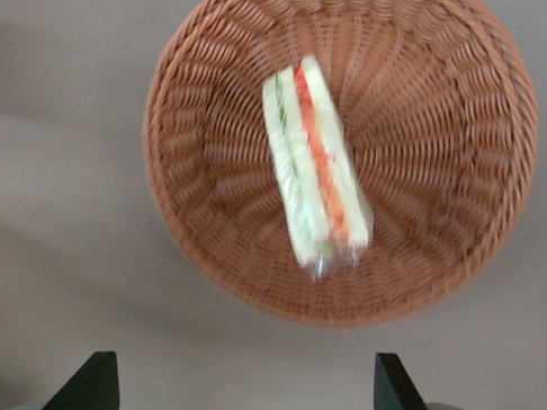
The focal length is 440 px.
**quick q: the sandwich at (x=313, y=162) under 200 mm from the cam?**
No

**quick q: the round reddish-brown wicker basket at (x=178, y=145) under 300 mm from the cam?**
No

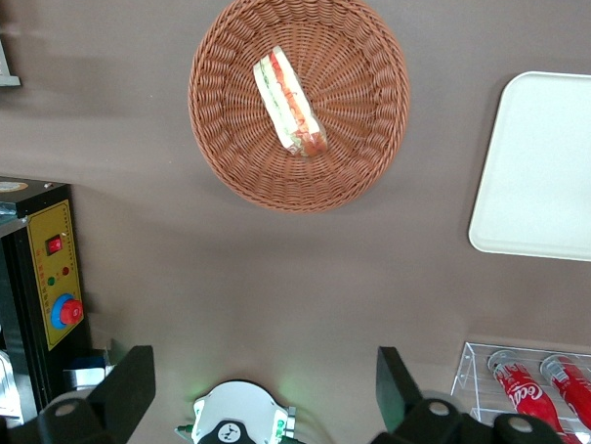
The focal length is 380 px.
**quick q: the red bottle at (x=517, y=392) under 390 mm from the cam?**
No

**quick q: point (x=18, y=427) under 53 mm from the cam?**
No

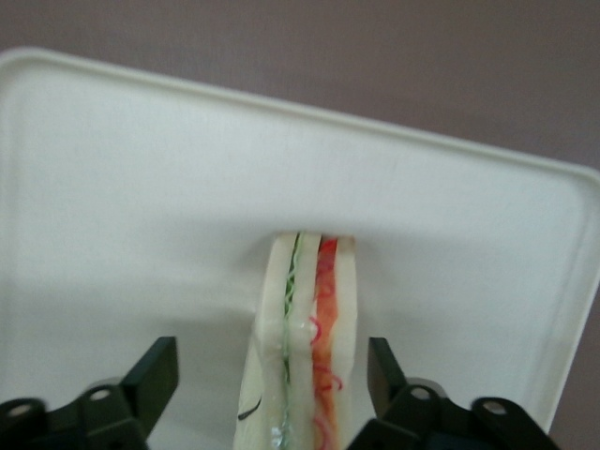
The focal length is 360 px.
**quick q: the sandwich at (x=305, y=348) under 220 mm from the cam?**
Yes

**quick q: the tray at (x=112, y=187) under 100 mm from the cam?**
No

